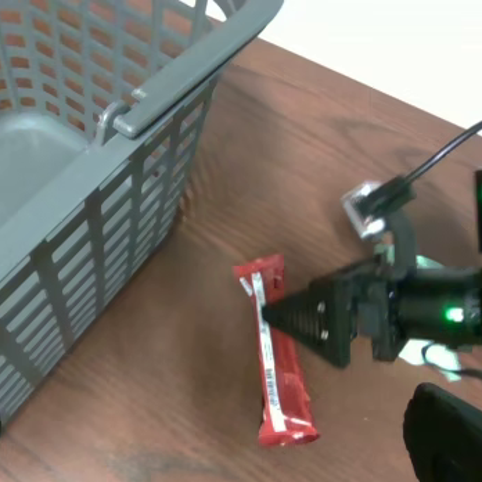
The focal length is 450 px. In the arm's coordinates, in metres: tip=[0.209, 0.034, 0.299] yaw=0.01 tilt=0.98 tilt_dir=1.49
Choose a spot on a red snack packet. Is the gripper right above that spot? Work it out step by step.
Red snack packet: pixel (286, 428)
Where the gripper would land: (148, 478)
Gap right in the picture ≈ 0.111 m
Gap up in the picture ≈ 0.037 m
Picture right, in the arm's axes = (cos(yaw), sin(yaw)) = (cos(0.01), sin(0.01)) = (1.000, 0.010)
Picture up, in the arm's axes = (-sin(yaw), cos(yaw)) = (-0.010, 1.000)
Move = gap right · picture right + gap up · picture up = 0.111 · (1.000, 0.010) + 0.037 · (-0.010, 1.000) = (0.111, 0.038) m
Target = tip + move = (0.209, 0.034) + (0.111, 0.038) = (0.320, 0.072) m
Length of the move = √(0.111² + 0.038²) = 0.117 m
Lined up (within 0.02 m)? 0.117 ≥ 0.02, so no
